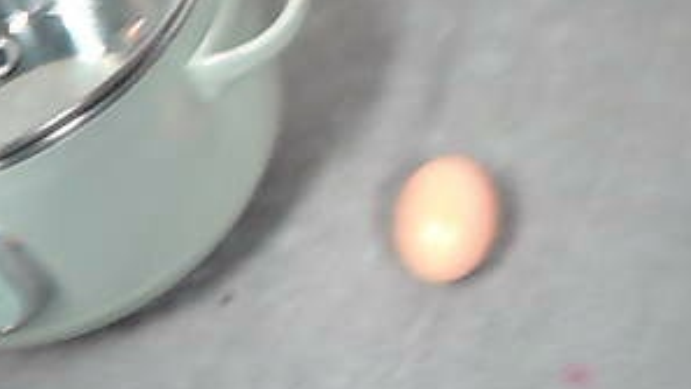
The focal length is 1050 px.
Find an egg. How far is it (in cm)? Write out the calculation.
Pixel: (445, 222)
Endpoints: (446, 157), (446, 280)
Size in the image = 280 - 157 = 123 px
True size ≈ 5.5 cm
Depth = focal length * true size / size in the image = 1050 * 5.5 / 123 = 47.0 cm
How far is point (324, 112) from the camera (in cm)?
52.9
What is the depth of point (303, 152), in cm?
51.7
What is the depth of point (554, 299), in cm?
44.9
